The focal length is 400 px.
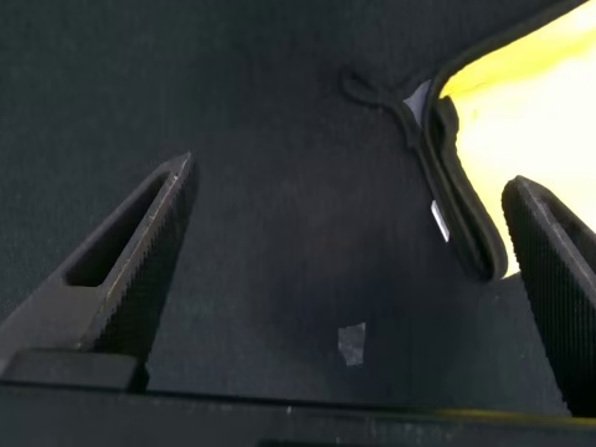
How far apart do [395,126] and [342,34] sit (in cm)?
6.8

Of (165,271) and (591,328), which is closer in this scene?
(591,328)

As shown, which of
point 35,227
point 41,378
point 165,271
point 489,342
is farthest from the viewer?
point 489,342

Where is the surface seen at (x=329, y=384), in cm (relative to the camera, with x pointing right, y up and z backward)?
(2.0, -10.1, -25.1)

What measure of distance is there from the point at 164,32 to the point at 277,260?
15.4cm

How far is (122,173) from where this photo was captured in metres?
0.239

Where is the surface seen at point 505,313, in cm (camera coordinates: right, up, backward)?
(13.9, -6.0, -26.4)

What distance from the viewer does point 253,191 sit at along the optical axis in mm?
247

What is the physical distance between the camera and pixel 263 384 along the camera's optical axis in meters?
0.247

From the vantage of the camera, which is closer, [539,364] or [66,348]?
[66,348]

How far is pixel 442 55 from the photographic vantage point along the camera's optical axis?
0.261 metres

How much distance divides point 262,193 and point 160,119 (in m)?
0.075

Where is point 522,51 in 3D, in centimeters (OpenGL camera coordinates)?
(14.9, 11.4, -26.0)

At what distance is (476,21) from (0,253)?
32.8 cm

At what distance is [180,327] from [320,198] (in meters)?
0.115

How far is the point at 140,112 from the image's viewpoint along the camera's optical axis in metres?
0.241

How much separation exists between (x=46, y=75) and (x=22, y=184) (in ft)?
0.215

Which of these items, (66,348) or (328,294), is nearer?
(66,348)

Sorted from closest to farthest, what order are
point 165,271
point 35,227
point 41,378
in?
point 41,378 < point 165,271 < point 35,227

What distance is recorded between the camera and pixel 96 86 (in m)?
0.239

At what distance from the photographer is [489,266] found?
0.251 m

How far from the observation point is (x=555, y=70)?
0.261 meters

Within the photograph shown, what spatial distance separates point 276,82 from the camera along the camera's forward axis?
249 mm
